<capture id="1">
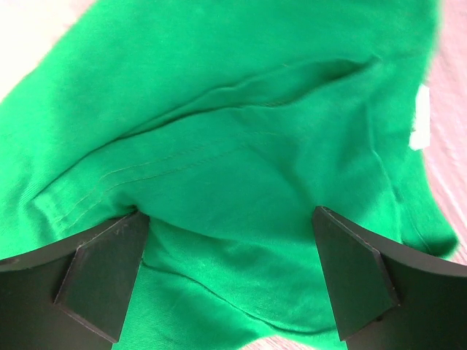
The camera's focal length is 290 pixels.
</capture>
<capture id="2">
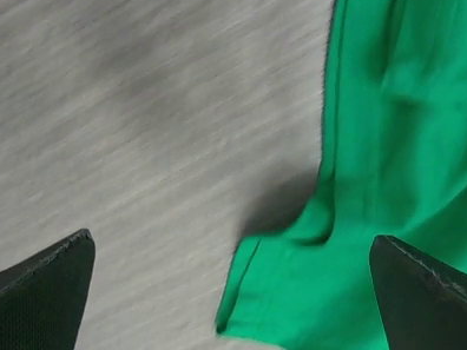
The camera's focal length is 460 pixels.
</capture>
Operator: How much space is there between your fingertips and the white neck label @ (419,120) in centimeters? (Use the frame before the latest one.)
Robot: 11.0 centimeters
